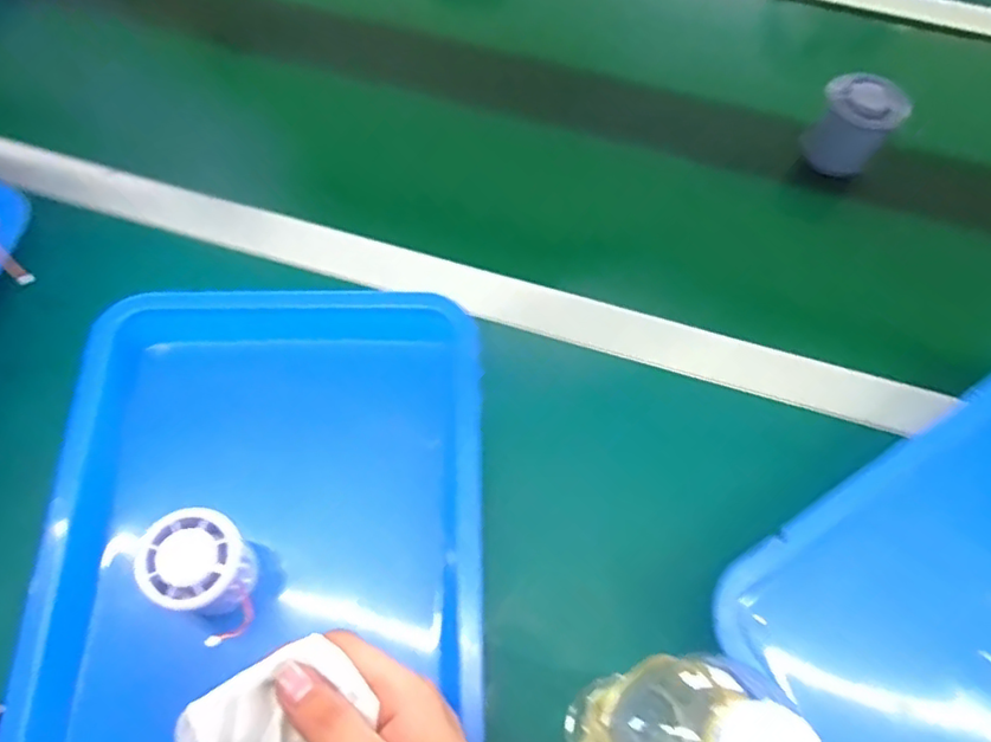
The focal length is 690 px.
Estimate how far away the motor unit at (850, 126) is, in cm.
55.7
